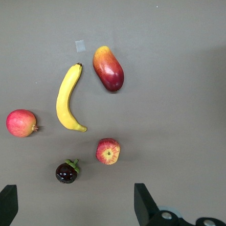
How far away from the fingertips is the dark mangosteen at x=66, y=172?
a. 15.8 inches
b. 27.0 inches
a.
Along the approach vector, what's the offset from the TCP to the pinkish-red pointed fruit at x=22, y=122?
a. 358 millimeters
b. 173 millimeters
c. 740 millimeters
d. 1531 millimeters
a.
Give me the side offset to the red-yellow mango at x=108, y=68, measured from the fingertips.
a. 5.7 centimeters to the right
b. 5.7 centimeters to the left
a.
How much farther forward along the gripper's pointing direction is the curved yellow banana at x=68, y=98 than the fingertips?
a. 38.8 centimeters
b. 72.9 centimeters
a.
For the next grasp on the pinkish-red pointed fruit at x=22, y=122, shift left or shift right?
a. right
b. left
b.
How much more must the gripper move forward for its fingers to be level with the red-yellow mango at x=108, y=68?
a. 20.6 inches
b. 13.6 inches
b.
